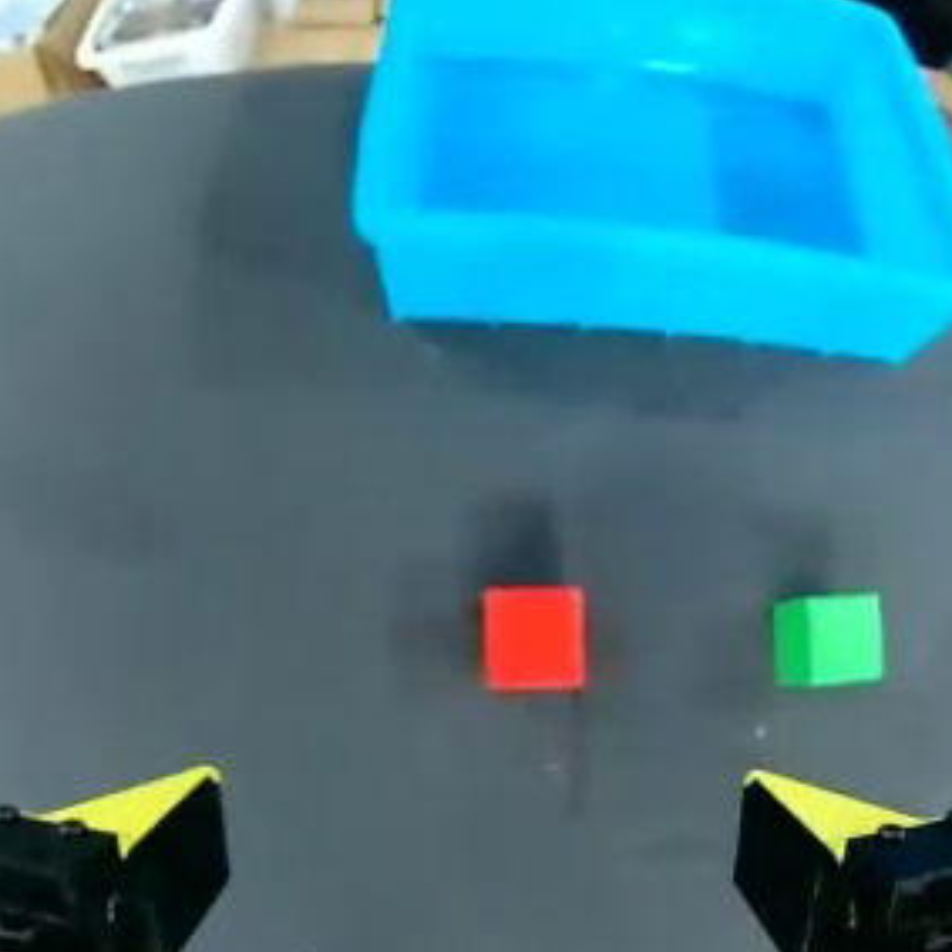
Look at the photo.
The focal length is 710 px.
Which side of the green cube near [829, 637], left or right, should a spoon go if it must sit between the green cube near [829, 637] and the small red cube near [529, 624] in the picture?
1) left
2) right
1
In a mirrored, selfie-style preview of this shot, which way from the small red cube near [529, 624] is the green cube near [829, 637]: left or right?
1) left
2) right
1
